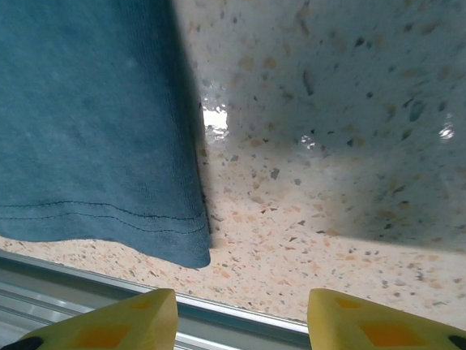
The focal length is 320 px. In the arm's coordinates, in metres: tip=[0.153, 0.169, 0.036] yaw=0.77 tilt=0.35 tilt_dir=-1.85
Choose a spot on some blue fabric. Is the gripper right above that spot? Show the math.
Blue fabric: at (87, 107)
Going straight down, the gripper lands at: (265, 235)
Gap right in the image ≈ -0.059 m
Gap up in the image ≈ 0.044 m
Image right, in the arm's axes = (cos(yaw), sin(yaw)) = (cos(0.77), sin(0.77)) = (0.718, 0.696)
Image up, in the arm's axes = (-sin(yaw), cos(yaw)) = (-0.696, 0.718)
Move = gap right · image right + gap up · image up = -0.059 · (0.718, 0.696) + 0.044 · (-0.696, 0.718) = (-0.073, -0.009) m
Target = tip + move = (0.153, 0.169) + (-0.073, -0.009) = (0.080, 0.160) m
Length of the move = √((-0.073)² + (-0.009)²) = 0.074 m
Lined up (within 0.02 m)? 0.074 ≥ 0.02, so no
